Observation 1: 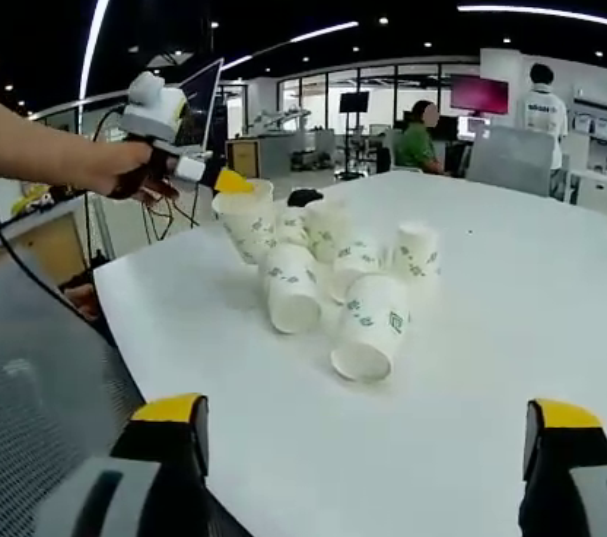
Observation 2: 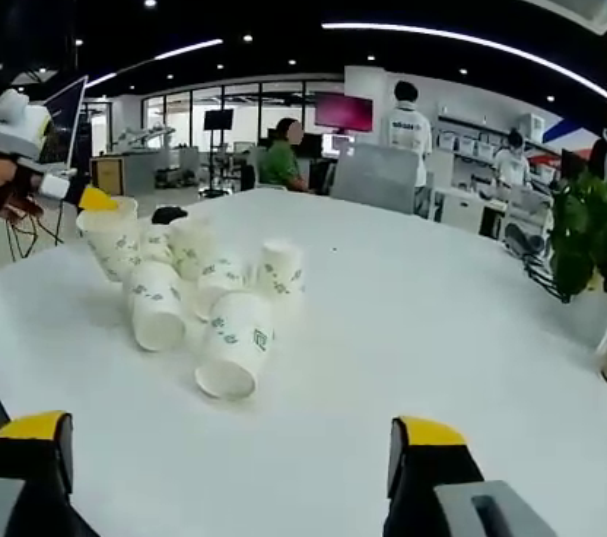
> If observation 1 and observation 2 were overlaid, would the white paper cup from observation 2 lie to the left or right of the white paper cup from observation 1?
Left
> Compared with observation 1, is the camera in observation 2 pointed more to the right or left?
Right
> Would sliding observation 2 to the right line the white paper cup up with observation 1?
Yes
